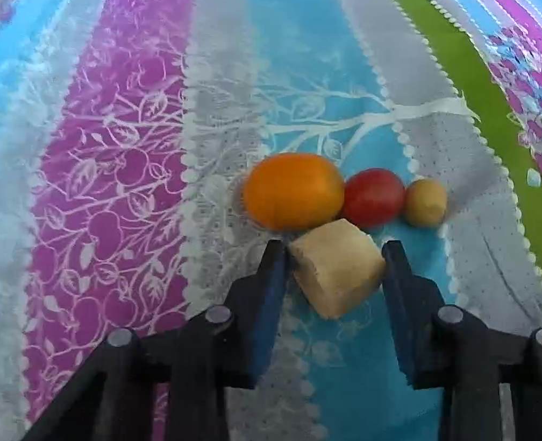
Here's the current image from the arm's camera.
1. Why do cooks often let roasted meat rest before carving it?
Resting helps the meat hold on to its juices when it is cut.
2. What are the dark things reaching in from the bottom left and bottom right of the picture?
They are the fingers of a gripper.
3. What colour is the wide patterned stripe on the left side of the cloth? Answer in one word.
Purple
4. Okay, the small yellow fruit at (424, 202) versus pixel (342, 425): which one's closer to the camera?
Pixel (342, 425).
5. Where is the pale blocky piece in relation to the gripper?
The pale blocky piece is between the two fingers of the gripper.
